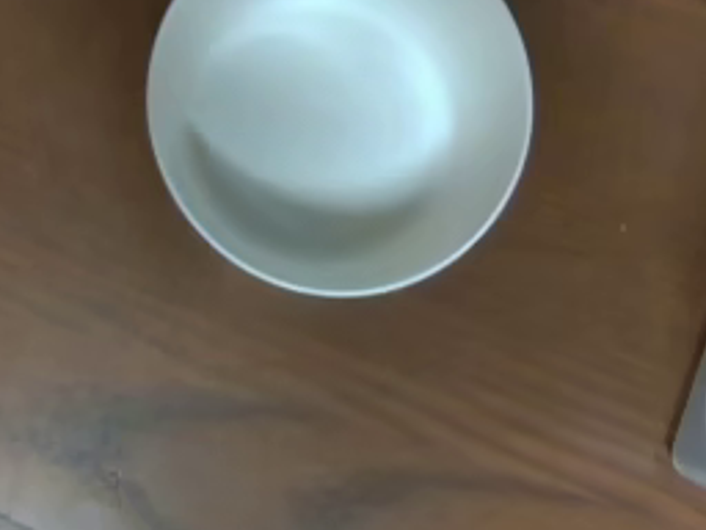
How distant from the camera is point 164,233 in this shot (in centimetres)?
31.3

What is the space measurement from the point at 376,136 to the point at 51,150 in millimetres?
115

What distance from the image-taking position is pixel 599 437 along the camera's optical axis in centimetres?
34.2

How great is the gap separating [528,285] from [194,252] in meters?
0.122

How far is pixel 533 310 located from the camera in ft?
1.114

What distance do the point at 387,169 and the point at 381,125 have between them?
0.62 inches

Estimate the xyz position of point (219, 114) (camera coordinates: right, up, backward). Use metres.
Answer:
(-0.048, 0.053, -0.317)

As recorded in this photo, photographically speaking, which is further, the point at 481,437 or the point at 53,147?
the point at 481,437

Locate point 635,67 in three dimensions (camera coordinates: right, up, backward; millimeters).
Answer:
(101, 72, -353)

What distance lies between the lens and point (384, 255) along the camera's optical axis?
31.1 cm

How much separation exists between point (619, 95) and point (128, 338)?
0.200 m

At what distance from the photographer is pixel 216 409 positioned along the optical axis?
313mm

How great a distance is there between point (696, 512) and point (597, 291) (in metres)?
0.090

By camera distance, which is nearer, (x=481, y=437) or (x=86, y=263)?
(x=86, y=263)

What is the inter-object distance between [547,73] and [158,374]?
0.586ft

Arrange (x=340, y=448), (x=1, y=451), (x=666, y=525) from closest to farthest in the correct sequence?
(x=1, y=451) → (x=340, y=448) → (x=666, y=525)

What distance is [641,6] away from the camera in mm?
354

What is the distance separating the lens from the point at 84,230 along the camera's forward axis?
30.7cm

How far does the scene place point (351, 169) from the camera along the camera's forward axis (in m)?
0.326

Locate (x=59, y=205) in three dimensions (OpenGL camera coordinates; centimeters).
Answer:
(-10.4, 2.1, -30.6)

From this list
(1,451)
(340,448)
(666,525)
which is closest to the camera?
(1,451)

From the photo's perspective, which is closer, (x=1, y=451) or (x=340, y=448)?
(x=1, y=451)

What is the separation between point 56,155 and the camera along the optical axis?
30.6 centimetres
